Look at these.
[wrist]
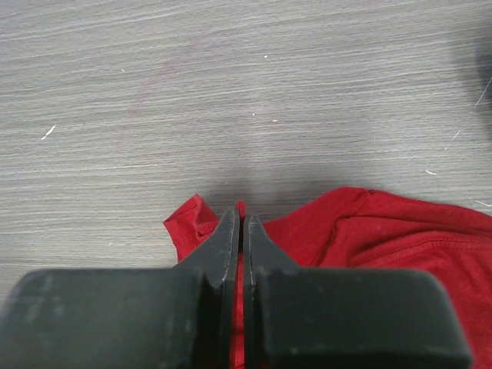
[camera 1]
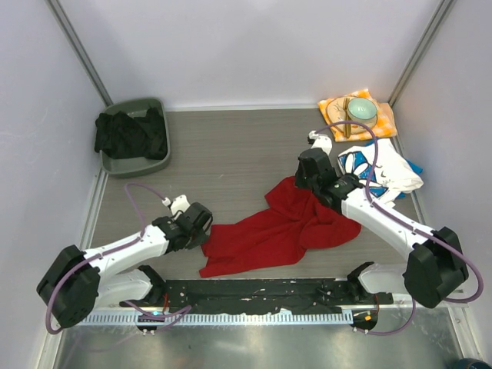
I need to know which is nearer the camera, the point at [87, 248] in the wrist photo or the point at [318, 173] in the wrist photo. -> the point at [318, 173] in the wrist photo
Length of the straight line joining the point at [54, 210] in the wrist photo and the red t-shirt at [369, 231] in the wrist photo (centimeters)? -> 32.4 cm
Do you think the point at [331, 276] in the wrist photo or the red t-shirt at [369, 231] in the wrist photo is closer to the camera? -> the point at [331, 276] in the wrist photo
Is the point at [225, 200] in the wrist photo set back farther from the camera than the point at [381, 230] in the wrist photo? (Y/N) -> Y
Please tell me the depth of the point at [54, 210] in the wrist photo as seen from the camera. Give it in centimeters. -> 32.9 cm
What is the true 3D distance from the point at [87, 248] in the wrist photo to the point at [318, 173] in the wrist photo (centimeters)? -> 25.2 cm
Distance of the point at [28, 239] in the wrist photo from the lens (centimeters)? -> 33.4 cm
